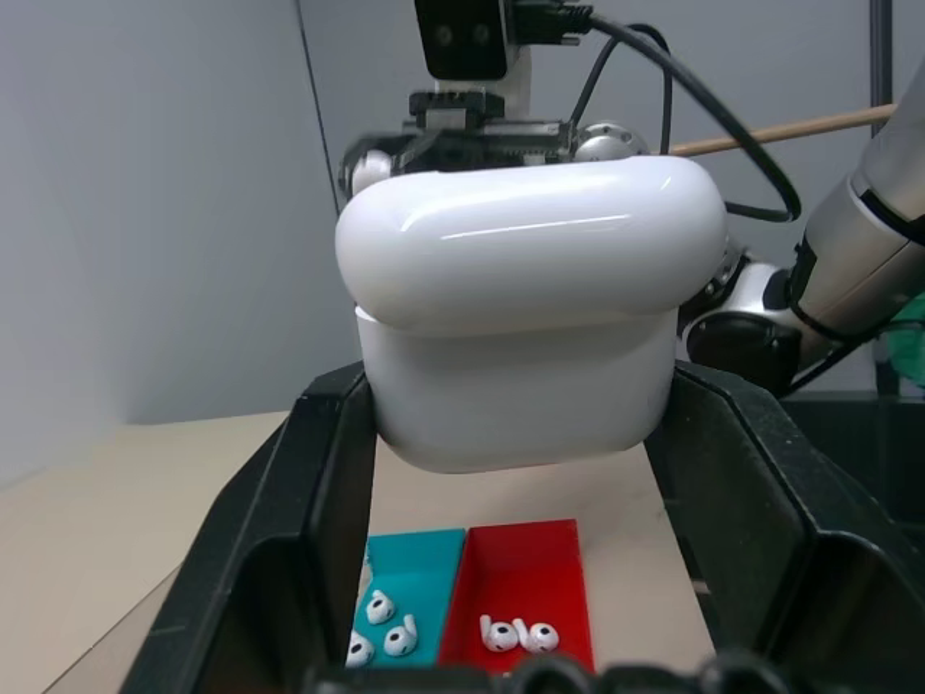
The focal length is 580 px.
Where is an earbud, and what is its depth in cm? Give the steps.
Location: (399, 644)
Endpoints: (387, 653), (415, 627)
Apparent span = √((415 - 387)² + (653 - 627)²) = 38 px
True span ≈ 2.2 cm
Depth = focal length × true span / apparent span = 580 × 2.2 / 38 = 33.6 cm
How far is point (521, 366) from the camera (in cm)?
8.5
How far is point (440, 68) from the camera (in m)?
0.224
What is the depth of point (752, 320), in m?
0.333
